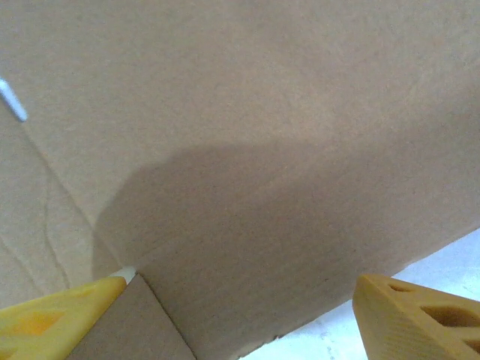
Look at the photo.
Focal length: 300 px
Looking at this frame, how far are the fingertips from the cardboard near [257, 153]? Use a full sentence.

The distance from the fingertips to the cardboard near [257, 153] is 44 mm.

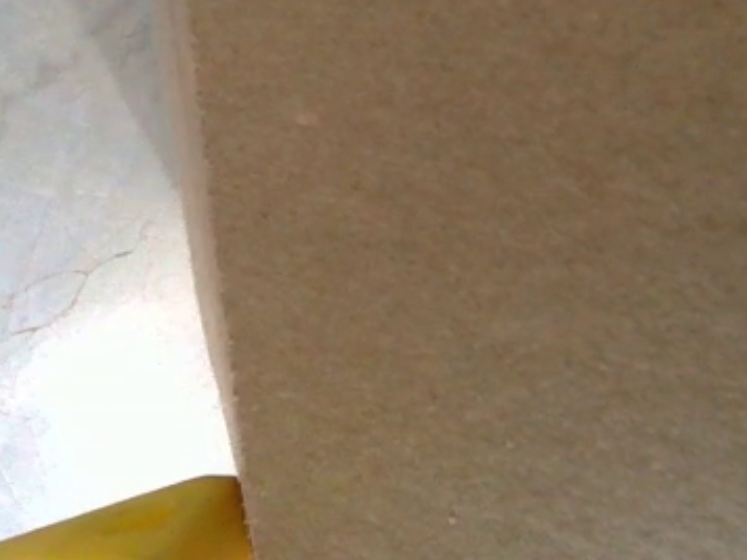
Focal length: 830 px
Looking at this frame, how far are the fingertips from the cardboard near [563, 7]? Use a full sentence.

The distance from the fingertips to the cardboard near [563, 7] is 63 mm.

